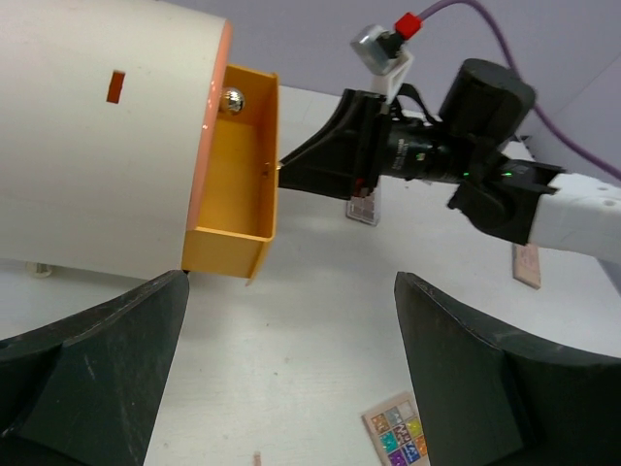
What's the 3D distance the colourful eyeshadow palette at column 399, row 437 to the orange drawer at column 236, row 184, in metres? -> Straight line: 0.326 metres.
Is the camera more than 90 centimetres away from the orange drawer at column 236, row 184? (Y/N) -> N
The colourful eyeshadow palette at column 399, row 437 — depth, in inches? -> 16.3 inches.
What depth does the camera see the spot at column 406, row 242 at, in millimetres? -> Its depth is about 583 millimetres.
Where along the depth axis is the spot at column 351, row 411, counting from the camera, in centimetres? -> The depth is 41.7 centimetres.
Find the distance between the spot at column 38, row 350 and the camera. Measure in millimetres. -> Roughly 70 millimetres.
